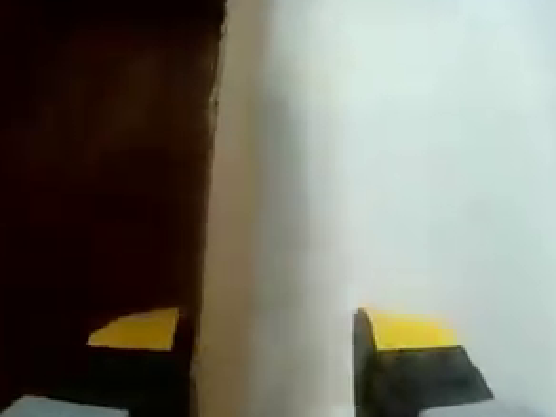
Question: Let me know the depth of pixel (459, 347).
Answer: 0.086 metres, roughly.

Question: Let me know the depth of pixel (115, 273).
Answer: 0.151 metres, roughly.

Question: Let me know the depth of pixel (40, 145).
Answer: 0.169 metres, roughly.

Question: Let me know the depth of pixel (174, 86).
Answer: 0.194 metres, roughly.

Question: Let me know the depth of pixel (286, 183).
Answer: 0.177 metres, roughly.

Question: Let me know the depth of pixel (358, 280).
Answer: 0.158 metres, roughly.

